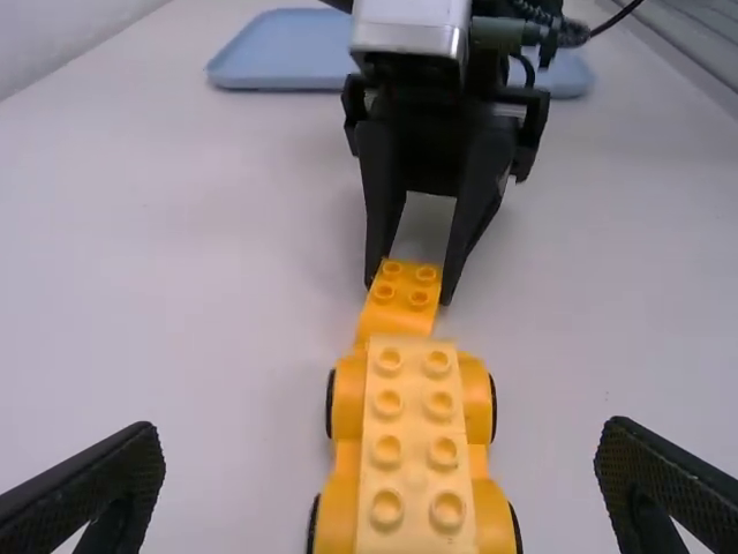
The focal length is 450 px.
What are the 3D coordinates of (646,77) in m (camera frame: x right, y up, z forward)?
(0.281, 0.214, 0.469)

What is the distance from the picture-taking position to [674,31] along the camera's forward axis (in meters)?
0.503

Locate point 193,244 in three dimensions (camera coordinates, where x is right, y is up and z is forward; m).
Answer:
(-0.110, 0.022, 0.265)

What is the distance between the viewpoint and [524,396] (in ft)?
0.627

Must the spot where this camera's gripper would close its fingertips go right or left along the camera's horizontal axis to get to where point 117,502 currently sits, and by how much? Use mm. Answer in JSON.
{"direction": "left", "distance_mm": 48}

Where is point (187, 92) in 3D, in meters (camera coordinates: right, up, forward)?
(-0.186, 0.183, 0.434)

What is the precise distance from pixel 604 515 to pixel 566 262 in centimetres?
13.7

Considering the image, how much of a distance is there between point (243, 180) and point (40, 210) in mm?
130

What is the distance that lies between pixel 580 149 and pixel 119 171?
350 mm

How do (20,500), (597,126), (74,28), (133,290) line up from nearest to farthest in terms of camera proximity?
(20,500) < (133,290) < (597,126) < (74,28)

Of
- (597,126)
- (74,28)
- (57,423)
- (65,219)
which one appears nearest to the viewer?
(57,423)

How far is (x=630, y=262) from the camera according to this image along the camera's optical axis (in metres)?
0.254

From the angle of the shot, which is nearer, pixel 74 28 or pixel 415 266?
pixel 415 266

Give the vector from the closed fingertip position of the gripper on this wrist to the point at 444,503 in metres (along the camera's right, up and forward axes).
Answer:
(0.017, -0.025, 0.025)

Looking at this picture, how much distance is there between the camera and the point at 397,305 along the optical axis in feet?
0.660

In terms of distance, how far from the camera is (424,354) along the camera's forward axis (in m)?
0.155

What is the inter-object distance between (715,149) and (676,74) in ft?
0.587

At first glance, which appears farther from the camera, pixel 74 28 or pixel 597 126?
pixel 74 28

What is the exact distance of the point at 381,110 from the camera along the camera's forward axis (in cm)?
21.9

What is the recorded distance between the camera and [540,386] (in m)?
0.195

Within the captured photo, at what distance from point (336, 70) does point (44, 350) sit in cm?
37.0

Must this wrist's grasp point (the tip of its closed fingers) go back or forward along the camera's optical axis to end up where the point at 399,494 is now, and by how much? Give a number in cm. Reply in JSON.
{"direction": "forward", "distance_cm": 2.6}

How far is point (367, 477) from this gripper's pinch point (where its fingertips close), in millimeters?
37

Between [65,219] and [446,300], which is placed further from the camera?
[65,219]

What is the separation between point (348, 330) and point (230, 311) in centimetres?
6.2

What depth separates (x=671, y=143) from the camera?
36.0 cm

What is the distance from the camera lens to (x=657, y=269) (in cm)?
25.0
